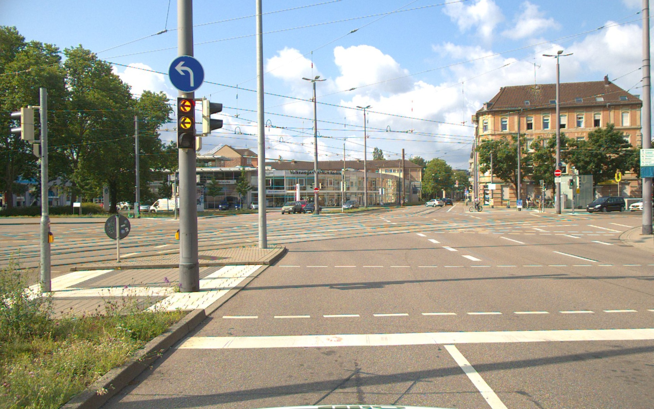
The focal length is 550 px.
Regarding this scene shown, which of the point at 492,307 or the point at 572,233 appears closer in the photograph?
the point at 492,307

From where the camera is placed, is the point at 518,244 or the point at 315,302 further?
the point at 518,244

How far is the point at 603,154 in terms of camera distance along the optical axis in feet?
256

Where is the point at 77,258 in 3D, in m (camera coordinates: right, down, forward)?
(-7.39, 1.59, 15.93)

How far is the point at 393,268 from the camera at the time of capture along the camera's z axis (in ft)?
43.0

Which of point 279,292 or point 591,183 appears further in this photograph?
point 591,183

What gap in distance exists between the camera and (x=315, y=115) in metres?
58.3

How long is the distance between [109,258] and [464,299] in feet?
35.2

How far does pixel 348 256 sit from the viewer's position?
1610 centimetres

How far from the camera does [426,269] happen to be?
1306 centimetres

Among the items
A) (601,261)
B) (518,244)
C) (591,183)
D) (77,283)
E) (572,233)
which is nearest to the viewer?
(77,283)

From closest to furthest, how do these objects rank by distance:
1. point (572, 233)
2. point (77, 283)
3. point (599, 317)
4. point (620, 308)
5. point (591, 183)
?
point (599, 317), point (620, 308), point (77, 283), point (572, 233), point (591, 183)

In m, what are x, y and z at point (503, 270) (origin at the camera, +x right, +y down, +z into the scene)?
(4.04, 1.55, 12.98)

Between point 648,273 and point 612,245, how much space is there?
8.23m

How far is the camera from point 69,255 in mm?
16884

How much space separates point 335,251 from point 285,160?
42.3 metres

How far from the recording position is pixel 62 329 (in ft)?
20.8

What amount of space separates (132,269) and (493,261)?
366 inches

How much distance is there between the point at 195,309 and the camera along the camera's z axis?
24.0ft

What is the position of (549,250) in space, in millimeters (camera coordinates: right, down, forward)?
(7174, 1555, 18125)

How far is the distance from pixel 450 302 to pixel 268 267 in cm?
550

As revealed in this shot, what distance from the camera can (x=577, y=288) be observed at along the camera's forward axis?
399 inches

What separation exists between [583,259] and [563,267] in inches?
94.4
